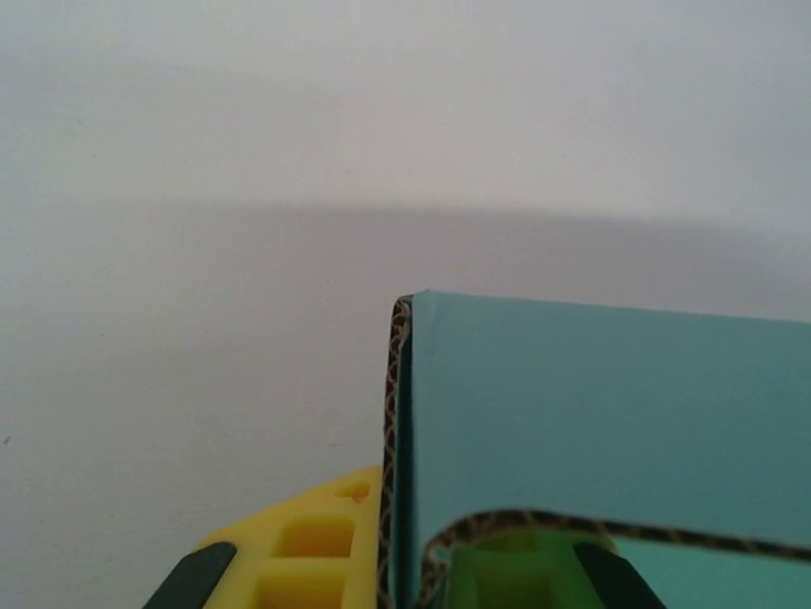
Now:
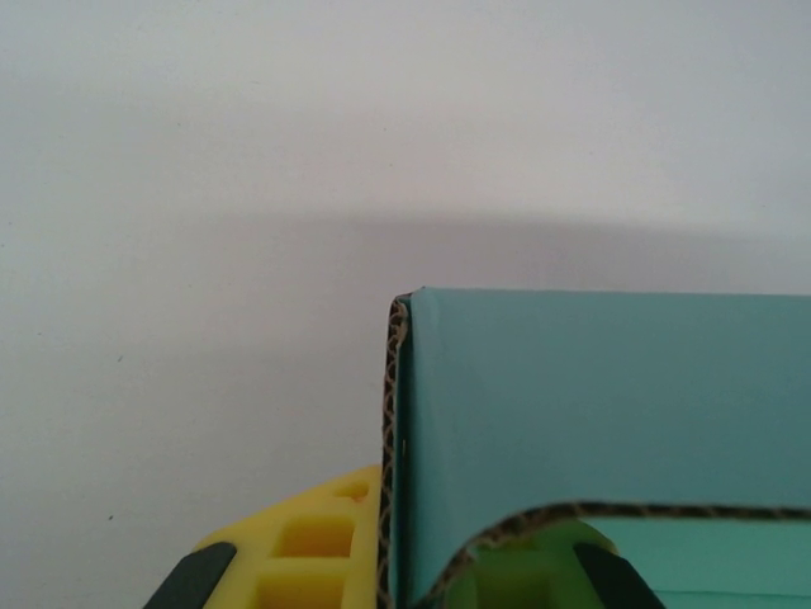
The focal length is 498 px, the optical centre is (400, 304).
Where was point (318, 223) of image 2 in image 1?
[259, 247]
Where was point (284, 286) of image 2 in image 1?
[219, 328]
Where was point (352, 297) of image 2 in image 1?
[304, 337]
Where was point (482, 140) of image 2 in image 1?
[445, 140]
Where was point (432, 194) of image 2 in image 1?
[393, 206]
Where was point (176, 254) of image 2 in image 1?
[78, 294]
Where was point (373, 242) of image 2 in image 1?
[326, 268]
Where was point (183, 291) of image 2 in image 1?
[88, 342]
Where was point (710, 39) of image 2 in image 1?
[673, 28]
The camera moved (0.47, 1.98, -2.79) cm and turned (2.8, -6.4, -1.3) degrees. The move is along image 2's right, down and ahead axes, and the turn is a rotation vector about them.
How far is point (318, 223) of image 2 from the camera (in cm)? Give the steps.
In image 1: (259, 247)
Lens distortion: small
Without the rotation = (259, 247) rotated by (-2.8, 6.4, 1.3) degrees = (319, 270)
Parallax in y = 270 - 223 = 47 px
Pixels from centre = 270 - 304 = -34 px
Depth = (focal length * move down - pixels from centre * move ahead) / parallax = (498 * 1.98 - (-34) * (-2.79)) / 47 = (986.04 - 94.86) / 47 = 891.18 / 47 = 19.0 cm
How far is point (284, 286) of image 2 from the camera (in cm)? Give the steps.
In image 1: (219, 328)
Lens distortion: small
Without the rotation = (219, 328) rotated by (-2.8, 6.4, 1.3) degrees = (279, 348)
Parallax in y = 348 - 286 = 62 px
Pixels from centre = 348 - 304 = 44 px
Depth = (focal length * move down - pixels from centre * move ahead) / parallax = (498 * 1.98 - 44 * (-2.79)) / 62 = (986.04 - (-122.76)) / 62 = 1108.8 / 62 = 17.9 cm
